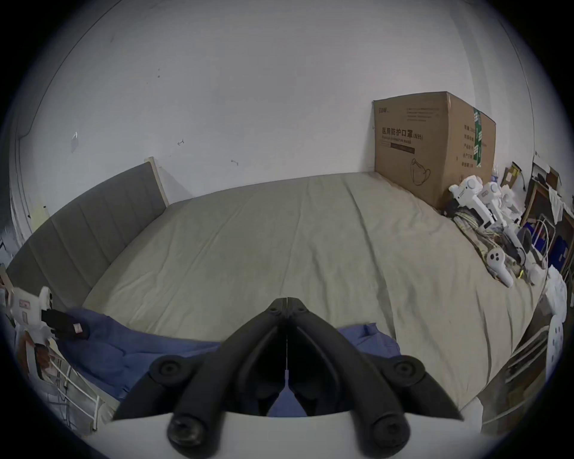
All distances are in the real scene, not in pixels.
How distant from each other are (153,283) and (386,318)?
0.587 m

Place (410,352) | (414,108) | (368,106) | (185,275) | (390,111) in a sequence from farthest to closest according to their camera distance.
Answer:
(368,106)
(390,111)
(414,108)
(185,275)
(410,352)

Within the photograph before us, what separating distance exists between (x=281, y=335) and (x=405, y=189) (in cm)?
91.7

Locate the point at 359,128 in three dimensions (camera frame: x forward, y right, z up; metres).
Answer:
(0.899, 0.464, 0.645)

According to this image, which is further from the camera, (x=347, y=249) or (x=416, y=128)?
(x=416, y=128)

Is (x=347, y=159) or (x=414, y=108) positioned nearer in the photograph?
(x=414, y=108)

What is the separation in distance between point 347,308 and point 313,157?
935mm

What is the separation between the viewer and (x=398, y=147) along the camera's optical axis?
717 mm

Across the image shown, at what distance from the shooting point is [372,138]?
93.1cm

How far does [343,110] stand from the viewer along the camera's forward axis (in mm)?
838

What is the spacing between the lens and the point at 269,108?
82.4 centimetres

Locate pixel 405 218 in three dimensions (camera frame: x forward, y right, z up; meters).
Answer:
(0.500, 0.414, 0.039)

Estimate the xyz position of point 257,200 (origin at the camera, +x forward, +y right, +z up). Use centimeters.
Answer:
(77.8, -13.5, 13.5)

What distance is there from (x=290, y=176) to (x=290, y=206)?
457mm

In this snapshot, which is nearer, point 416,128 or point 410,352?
point 410,352

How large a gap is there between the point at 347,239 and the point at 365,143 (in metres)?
0.853

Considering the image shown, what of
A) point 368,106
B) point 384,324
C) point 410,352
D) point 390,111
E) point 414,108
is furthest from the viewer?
point 368,106

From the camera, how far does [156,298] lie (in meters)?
0.338

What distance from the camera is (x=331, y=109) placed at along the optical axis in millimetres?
836

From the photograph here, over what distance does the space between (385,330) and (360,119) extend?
3.681ft

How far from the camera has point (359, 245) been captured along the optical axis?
1.391 feet

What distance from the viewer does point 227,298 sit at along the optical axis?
1.097 feet

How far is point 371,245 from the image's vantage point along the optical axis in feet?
1.362
